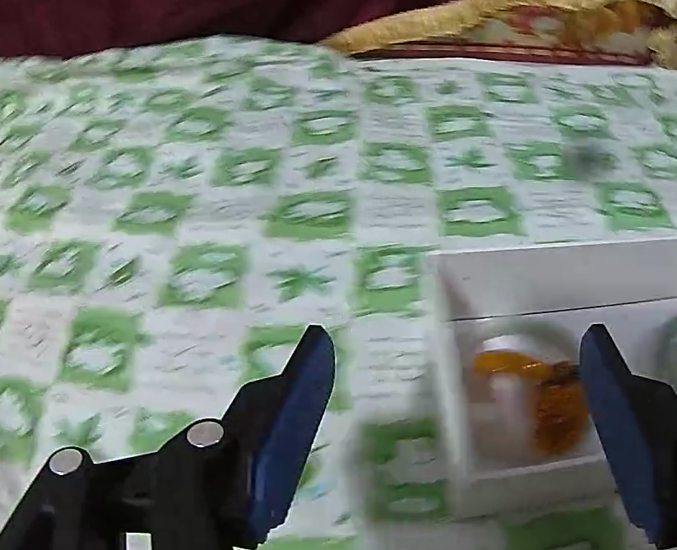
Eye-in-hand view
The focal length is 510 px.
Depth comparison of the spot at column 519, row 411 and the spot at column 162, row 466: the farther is the spot at column 519, row 411.
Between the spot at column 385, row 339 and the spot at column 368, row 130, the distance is 16.9 centimeters.
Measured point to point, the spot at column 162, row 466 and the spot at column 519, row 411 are 15.0 centimeters apart.
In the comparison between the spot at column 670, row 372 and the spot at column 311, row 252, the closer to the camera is the spot at column 670, row 372.
